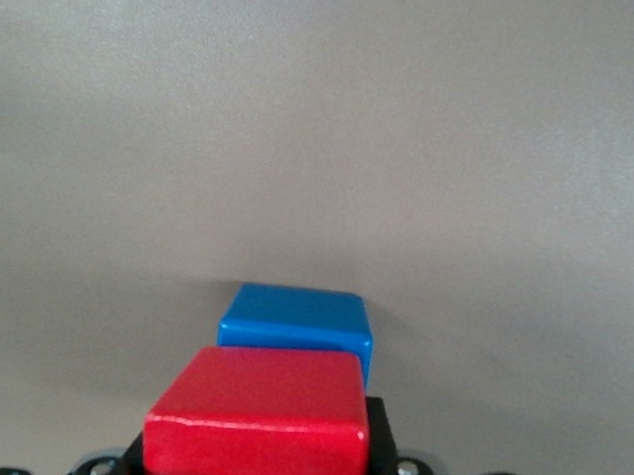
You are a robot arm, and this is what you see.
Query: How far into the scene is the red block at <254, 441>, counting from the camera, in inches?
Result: About 4.7 inches.
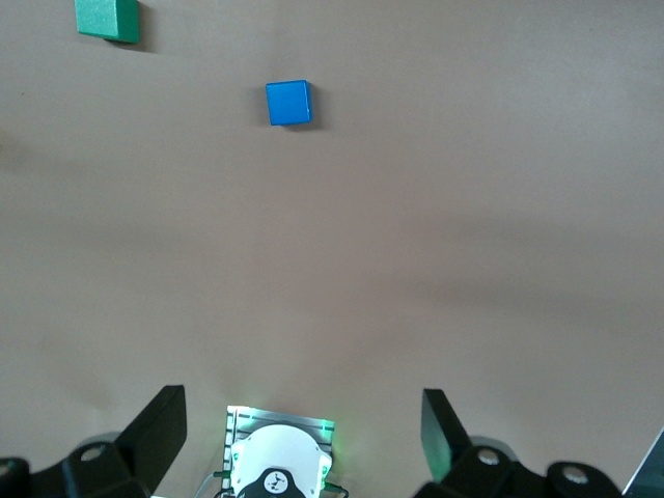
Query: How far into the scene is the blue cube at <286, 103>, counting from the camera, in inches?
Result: About 19.5 inches.
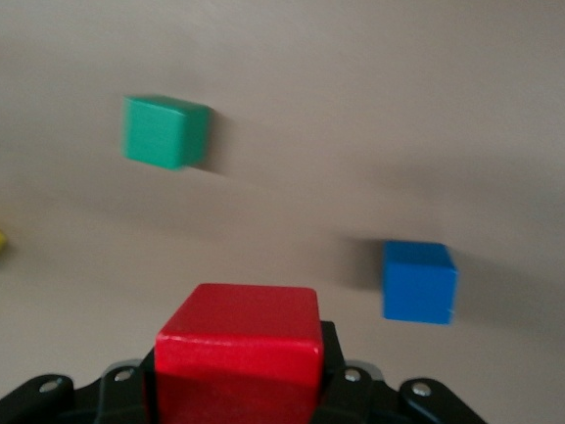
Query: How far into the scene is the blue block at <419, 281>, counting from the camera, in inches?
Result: About 11.4 inches.
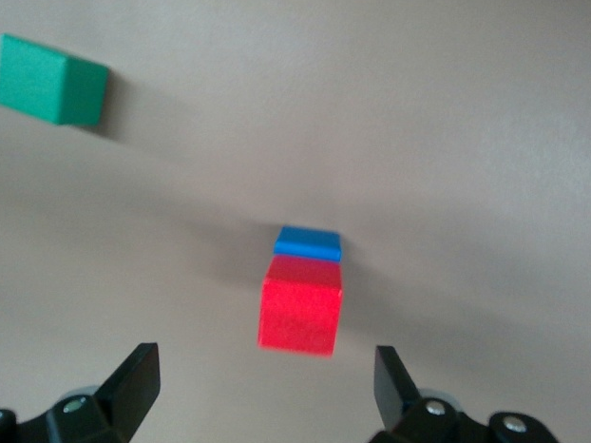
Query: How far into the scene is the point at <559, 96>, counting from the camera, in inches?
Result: About 10.9 inches.
